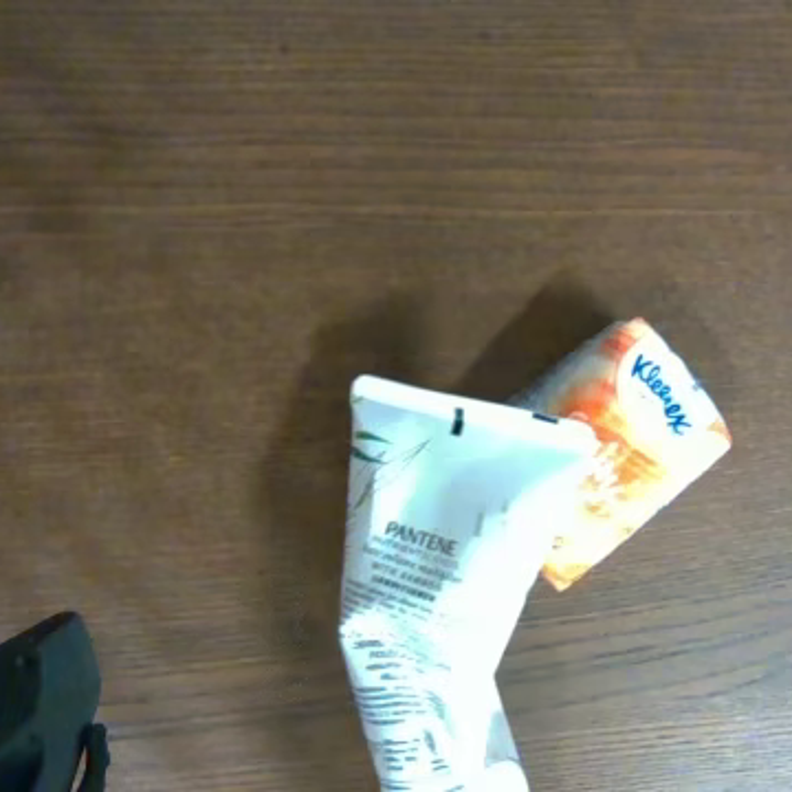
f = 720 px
What's the along-axis gap between the gripper tips and the orange packet?
126 mm
Tell me whether the orange packet is left or right of the end effector.
right
